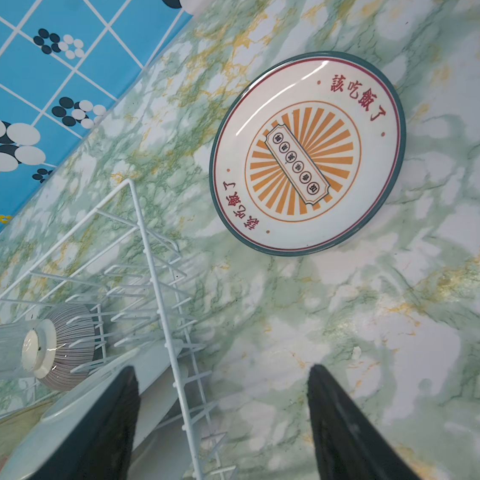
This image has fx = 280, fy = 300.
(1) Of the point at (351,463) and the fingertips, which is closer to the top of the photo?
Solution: the fingertips
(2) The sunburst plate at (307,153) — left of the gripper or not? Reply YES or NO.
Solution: NO
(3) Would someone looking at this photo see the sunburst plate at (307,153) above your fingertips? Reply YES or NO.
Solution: YES
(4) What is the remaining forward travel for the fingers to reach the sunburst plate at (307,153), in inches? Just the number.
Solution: 8.9
